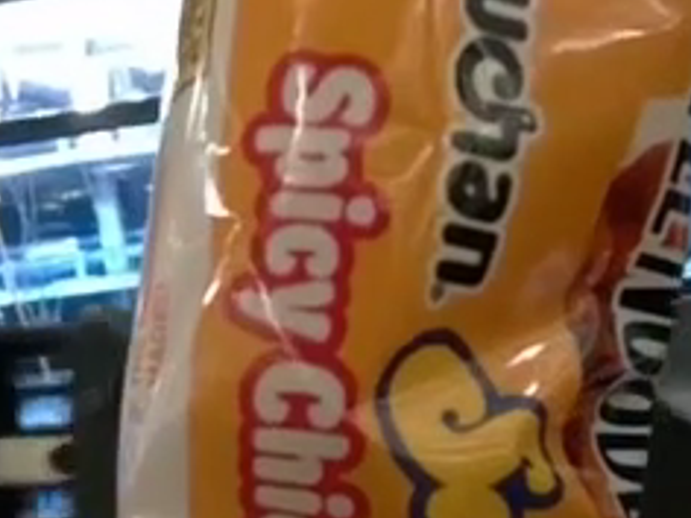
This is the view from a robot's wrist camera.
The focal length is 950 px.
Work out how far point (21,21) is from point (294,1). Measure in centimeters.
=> ~345.3 cm
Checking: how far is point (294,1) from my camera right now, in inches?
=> Depth: 2.6 in.
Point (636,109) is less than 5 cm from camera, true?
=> no
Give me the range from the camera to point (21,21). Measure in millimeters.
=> 3238 mm from the camera.
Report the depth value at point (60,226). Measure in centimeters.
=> Estimated at 327.3 cm.
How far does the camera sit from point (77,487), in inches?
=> Approximately 8.2 in.
